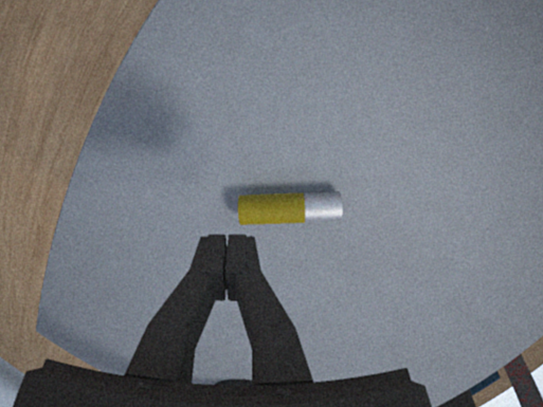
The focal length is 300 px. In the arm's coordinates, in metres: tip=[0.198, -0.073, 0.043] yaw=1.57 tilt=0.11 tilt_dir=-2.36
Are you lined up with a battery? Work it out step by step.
Battery: pixel (290, 208)
Where the gripper would land: (245, 171)
Offset right in the picture ≈ 0.031 m
Offset up in the picture ≈ -0.017 m
Picture right, in the arm's axes = (cos(yaw), sin(yaw)) = (cos(1.57), sin(1.57)) = (0.001, 1.000)
Picture up, in the arm's axes = (-sin(yaw), cos(yaw)) = (-1.000, 0.001)
Move = offset right × picture right + offset up × picture up = 0.031 × (0.001, 1.000) + (-0.017) × (-1.000, 0.001) = (0.017, 0.031) m
Target = tip + move = (0.198, -0.073) + (0.017, 0.031) = (0.215, -0.042) m
Length of the move = √(0.017² + 0.031²) = 0.035 m
Lined up (within 0.02 m)? 0.035 ≥ 0.02, so no
